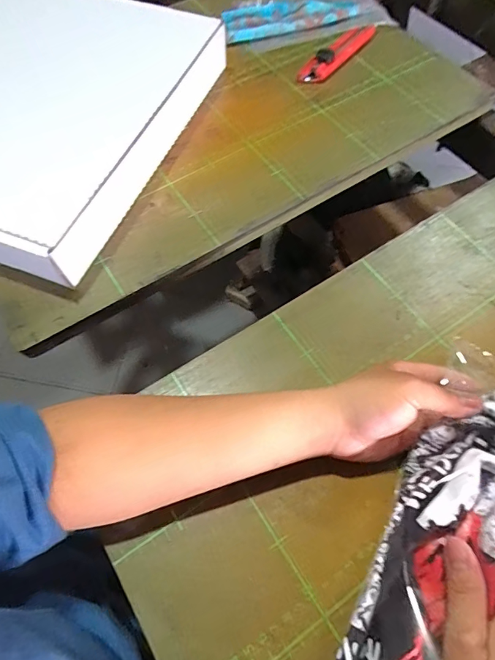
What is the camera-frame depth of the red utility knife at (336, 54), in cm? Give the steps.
Opposite edges: (302, 83), (368, 25)
Physical size parallel to the image plane ≈ 11.4 cm
Apparent size = √((368 − 302)² + (83 − 25)²) = 88 px
Focal length ≈ 410 px
Distance from the camera = focal length × physical size / apparent size = 410 × 11.4 / 88 = 53.1 cm
